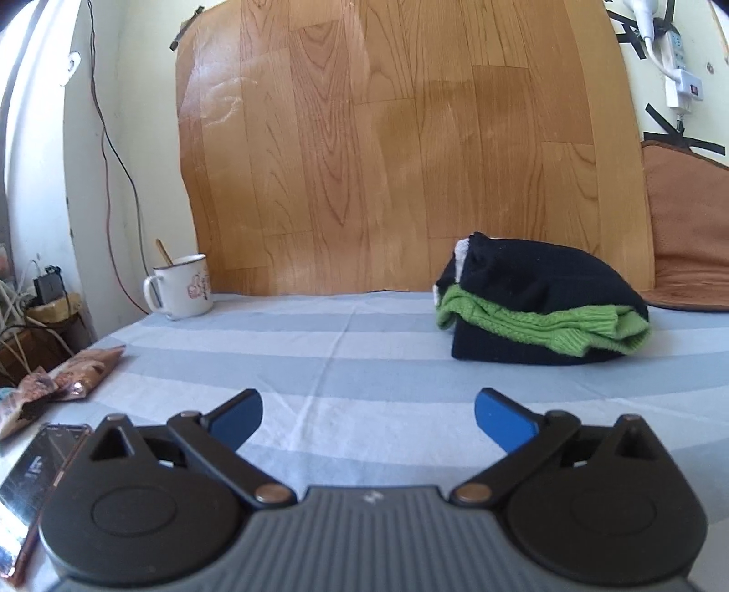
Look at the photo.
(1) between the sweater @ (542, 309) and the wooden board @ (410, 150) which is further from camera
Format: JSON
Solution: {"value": "wooden board"}
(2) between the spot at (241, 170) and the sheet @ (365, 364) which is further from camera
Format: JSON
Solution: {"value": "spot at (241, 170)"}
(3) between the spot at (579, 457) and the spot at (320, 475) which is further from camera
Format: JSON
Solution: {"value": "spot at (320, 475)"}
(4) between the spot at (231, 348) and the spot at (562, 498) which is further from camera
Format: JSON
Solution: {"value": "spot at (231, 348)"}
